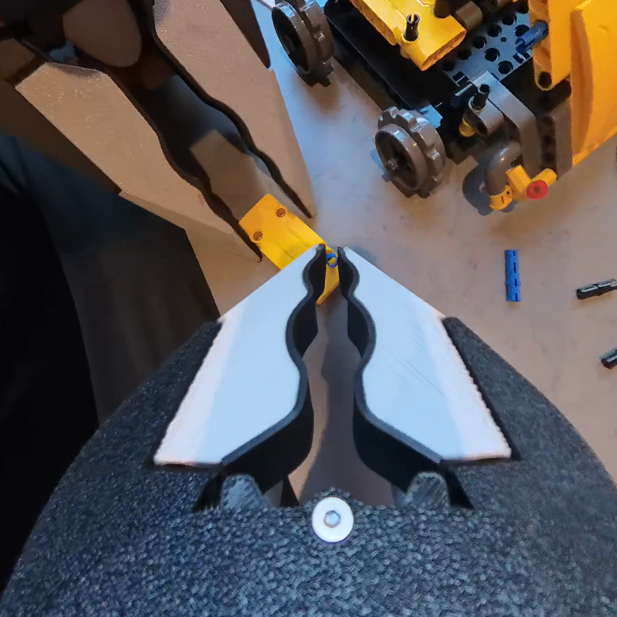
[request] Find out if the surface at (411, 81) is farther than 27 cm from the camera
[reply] no
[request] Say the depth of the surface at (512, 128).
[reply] 13 cm
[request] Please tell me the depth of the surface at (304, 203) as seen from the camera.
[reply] 17 cm
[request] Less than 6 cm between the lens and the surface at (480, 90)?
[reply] no
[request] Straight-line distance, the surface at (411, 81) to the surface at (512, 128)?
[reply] 5 cm
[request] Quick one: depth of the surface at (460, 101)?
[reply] 13 cm
